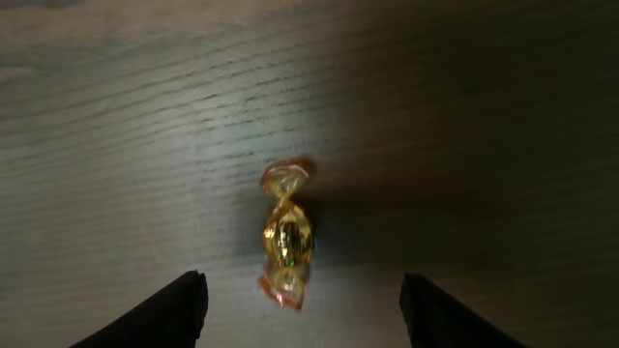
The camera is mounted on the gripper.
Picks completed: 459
Is the surface at (595,199) farther from the camera than the surface at (134,316)? Reply YES or NO. YES
the depth at the surface at (138,101)? 12.4 centimetres
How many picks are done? 459 picks
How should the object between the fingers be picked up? Close the fingers gently around its thick middle, not its twisted ends.
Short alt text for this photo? Shiny wrapped item between gripper fingers
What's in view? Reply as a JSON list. ["gold wrapped candy", "dark wood-grain surface", "two black gripper fingers"]
